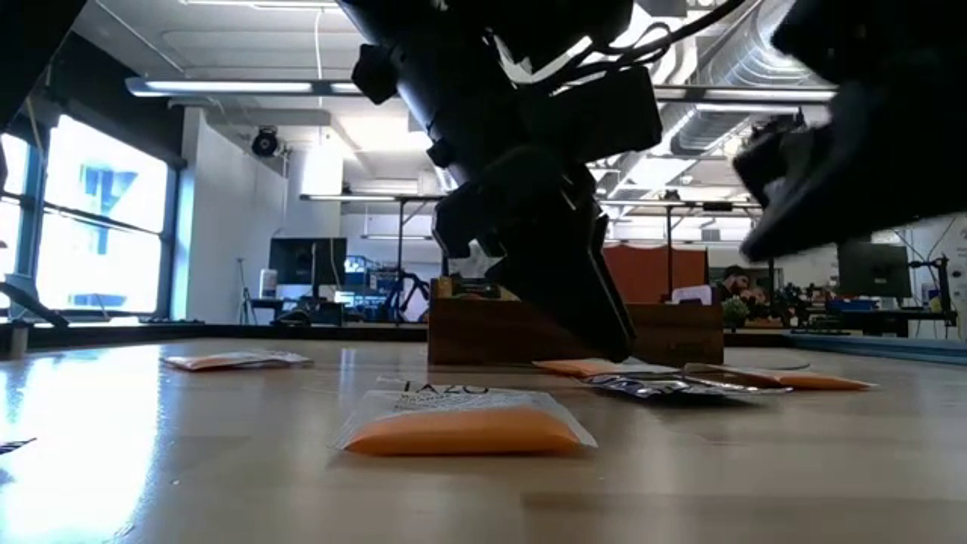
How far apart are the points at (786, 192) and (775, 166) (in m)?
0.10
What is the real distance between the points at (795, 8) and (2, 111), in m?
0.53
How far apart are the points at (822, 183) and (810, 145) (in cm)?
3.5
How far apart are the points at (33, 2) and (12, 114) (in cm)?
8.7
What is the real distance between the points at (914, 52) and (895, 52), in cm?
0.7
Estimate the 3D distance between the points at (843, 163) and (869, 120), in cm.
1.9
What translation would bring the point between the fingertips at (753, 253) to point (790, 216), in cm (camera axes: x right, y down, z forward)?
1.2, -1.5, -0.8
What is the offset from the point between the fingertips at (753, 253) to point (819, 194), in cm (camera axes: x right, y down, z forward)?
2.2, -2.5, -1.1
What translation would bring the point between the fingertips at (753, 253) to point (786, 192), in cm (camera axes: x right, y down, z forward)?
2.0, -2.8, 0.8
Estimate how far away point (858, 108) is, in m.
0.20
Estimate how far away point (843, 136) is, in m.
0.21
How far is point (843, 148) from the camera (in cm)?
21.0
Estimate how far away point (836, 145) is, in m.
0.21
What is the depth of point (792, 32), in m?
0.24
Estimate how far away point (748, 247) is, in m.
0.22
